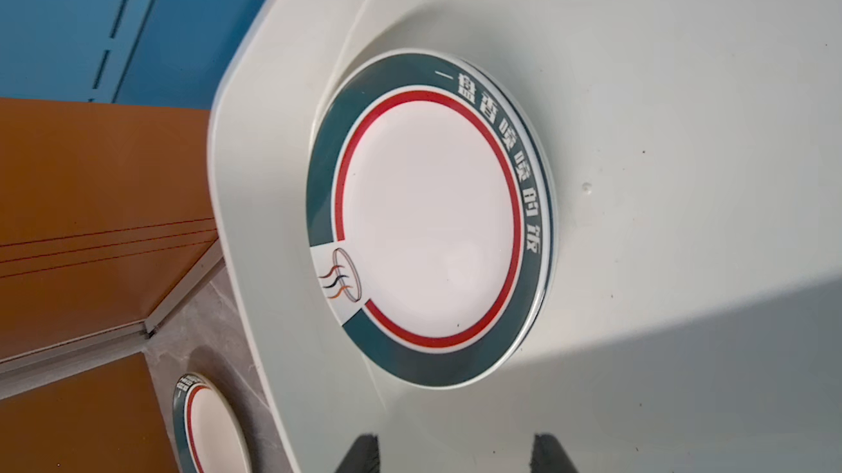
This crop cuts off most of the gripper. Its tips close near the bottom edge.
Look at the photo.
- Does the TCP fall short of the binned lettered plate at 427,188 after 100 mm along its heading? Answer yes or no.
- Yes.
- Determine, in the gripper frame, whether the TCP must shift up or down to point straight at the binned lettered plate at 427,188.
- Down.
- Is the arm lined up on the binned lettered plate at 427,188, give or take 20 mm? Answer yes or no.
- No.
